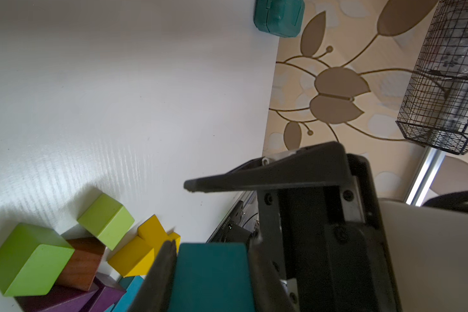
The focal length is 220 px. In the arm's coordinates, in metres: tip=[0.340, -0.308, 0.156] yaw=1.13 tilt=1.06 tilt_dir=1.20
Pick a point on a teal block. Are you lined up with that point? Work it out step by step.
Teal block: pixel (211, 282)
Spot straight below the gripper: (48, 165)
Gap right in the picture: about -0.015 m, ignoring height (the point only appears right of the landing spot because of the viewpoint)
Gap up in the picture: about 0.008 m, ignoring height (the point only appears below the landing spot because of the viewpoint)
Picture right, in the arm's axes = (cos(yaw), sin(yaw)) = (cos(1.13), sin(1.13)) = (0.427, 0.904)
Picture up, in the arm's axes = (-sin(yaw), cos(yaw)) = (-0.904, 0.427)
Move = gap right * picture right + gap up * picture up = -0.015 * (0.427, 0.904) + 0.008 * (-0.904, 0.427) = (-0.014, -0.010) m
Goal = tip + move = (0.340, -0.308) + (-0.014, -0.010) = (0.326, -0.318) m
Distance to move = sqrt((-0.014)^2 + (-0.010)^2) = 0.017 m
Lined up (within 0.02 m)? 0.017 < 0.02, so yes
